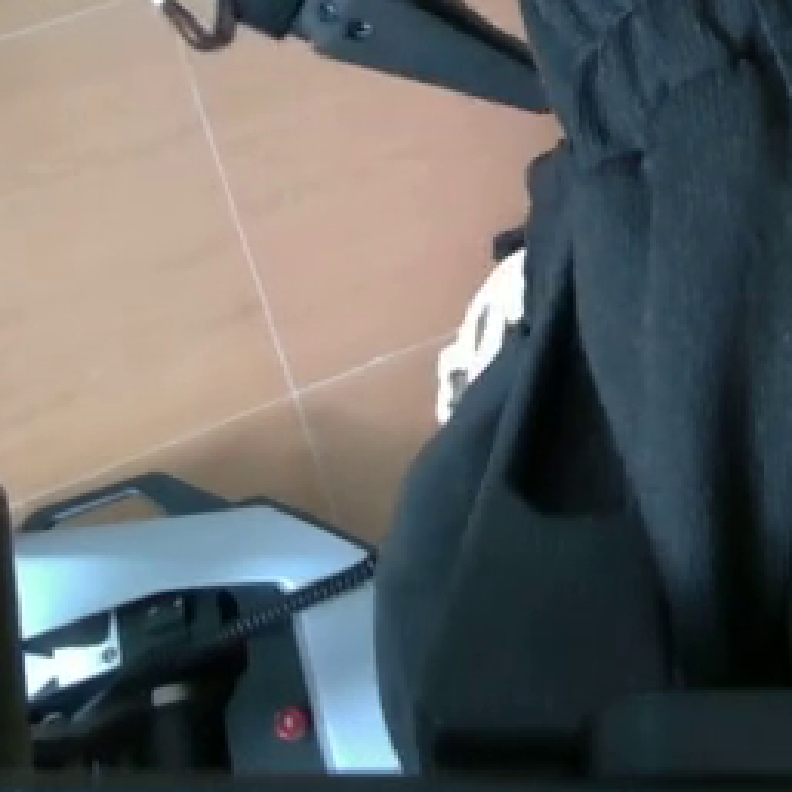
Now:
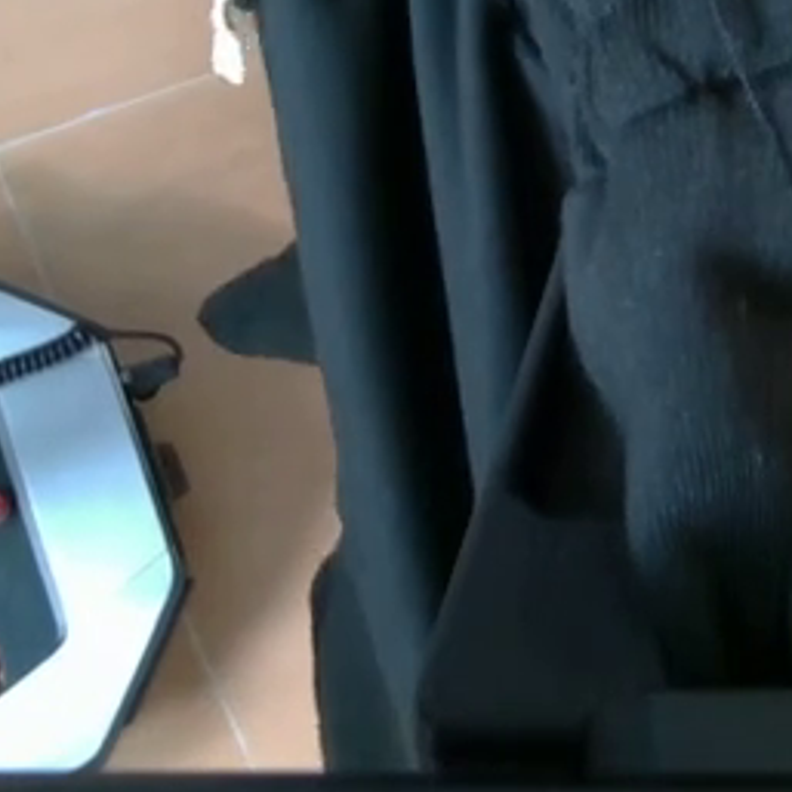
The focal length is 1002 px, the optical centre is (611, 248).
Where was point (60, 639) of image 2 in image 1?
out of view
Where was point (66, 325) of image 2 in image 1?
[360, 554]
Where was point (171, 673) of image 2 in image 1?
out of view
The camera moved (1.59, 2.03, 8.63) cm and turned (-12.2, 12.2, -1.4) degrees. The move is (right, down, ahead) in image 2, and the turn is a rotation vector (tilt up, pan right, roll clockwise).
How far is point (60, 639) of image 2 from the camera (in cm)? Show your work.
Same point in image 1: out of view, so can't triangulate
Estimated depth ≈ 82.3 cm
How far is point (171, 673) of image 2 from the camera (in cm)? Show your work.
Same point in image 1: out of view, so can't triangulate
Estimated depth ≈ 104.6 cm
